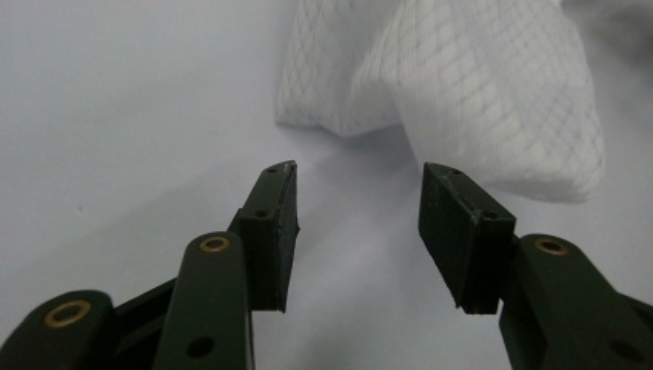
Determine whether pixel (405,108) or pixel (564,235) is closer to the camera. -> pixel (405,108)
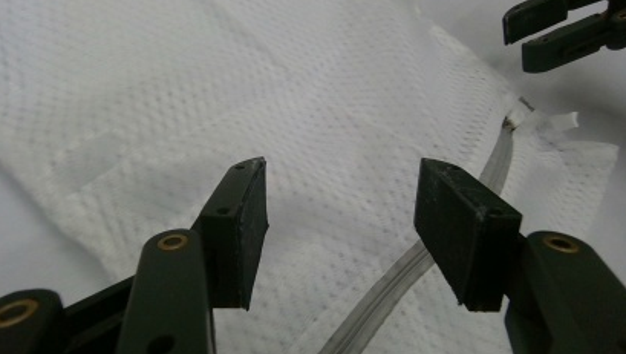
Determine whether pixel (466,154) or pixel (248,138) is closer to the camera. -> pixel (248,138)
